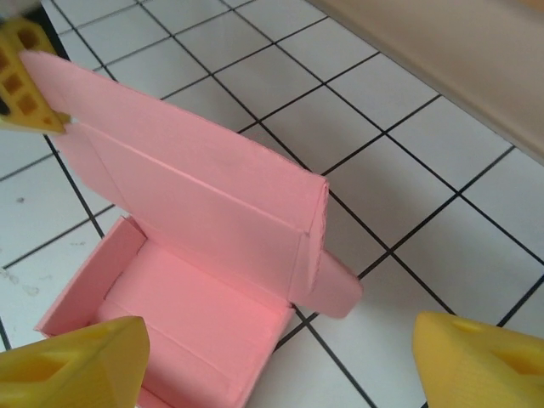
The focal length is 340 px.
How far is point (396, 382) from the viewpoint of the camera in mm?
252

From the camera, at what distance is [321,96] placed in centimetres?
40.0

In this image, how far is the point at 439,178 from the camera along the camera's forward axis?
1.127 ft

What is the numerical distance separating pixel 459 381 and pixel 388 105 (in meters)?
0.370

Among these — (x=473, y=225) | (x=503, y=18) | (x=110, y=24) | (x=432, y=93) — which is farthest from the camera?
(x=110, y=24)

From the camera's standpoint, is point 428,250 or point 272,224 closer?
point 272,224

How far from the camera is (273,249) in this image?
17.9cm

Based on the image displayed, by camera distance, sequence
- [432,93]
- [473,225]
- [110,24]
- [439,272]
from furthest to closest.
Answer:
[110,24], [432,93], [473,225], [439,272]

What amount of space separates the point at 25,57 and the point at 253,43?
337mm

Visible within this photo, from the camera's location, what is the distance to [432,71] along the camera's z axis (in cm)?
42.1

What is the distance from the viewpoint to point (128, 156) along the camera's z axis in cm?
18.5

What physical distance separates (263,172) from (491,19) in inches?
14.28

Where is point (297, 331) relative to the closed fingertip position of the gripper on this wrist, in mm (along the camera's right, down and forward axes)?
(18, 66, 178)

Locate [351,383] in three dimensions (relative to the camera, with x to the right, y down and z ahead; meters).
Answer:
(0.060, 0.133, 0.252)

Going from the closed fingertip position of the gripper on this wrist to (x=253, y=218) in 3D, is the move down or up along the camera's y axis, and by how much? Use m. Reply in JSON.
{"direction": "up", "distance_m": 0.029}

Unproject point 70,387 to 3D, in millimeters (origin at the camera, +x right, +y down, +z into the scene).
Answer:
(-37, 33, 62)

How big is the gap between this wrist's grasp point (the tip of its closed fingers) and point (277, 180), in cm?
6.3

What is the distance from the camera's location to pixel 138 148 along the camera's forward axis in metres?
0.172

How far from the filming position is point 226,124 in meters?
0.378

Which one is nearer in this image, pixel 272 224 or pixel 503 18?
pixel 272 224

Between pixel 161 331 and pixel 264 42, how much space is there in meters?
0.376

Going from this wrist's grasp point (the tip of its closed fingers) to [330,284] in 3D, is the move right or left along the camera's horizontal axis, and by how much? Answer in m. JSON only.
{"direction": "right", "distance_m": 0.029}

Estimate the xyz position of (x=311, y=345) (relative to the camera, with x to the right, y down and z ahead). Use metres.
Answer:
(0.032, 0.109, 0.265)

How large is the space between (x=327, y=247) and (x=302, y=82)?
0.218 m

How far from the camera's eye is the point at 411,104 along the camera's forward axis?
0.392 m

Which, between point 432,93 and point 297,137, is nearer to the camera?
point 297,137

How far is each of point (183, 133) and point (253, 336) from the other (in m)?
0.184
